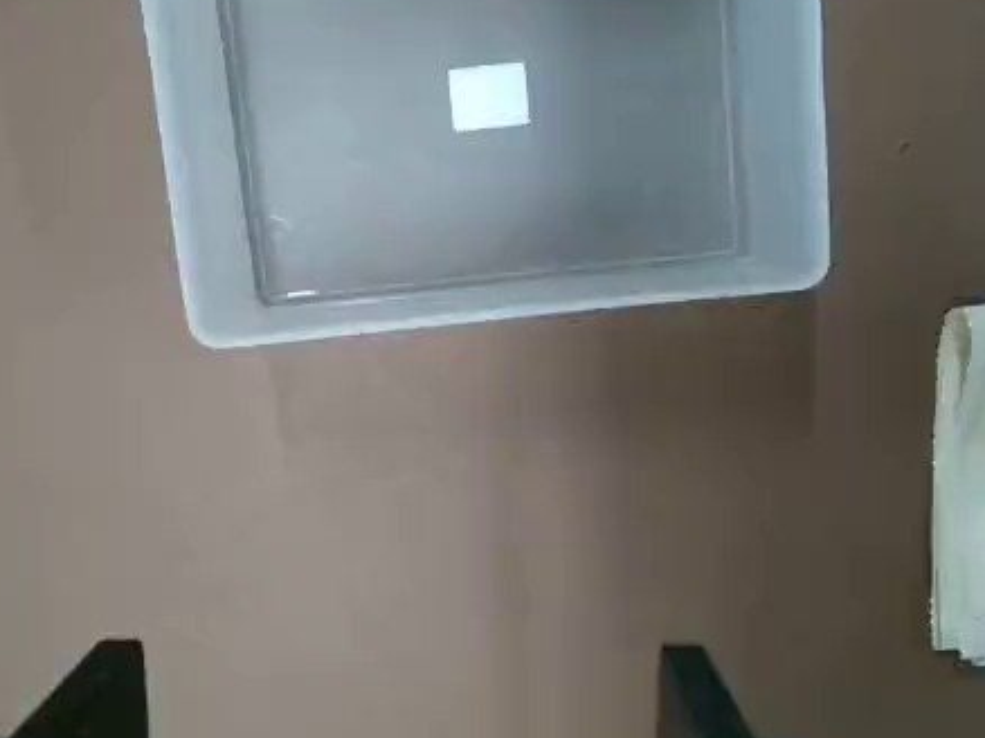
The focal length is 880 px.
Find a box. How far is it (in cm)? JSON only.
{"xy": [495, 300], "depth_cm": 47.2}
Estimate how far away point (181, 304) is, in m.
0.543
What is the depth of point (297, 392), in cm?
55.0
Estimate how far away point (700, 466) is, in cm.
55.3
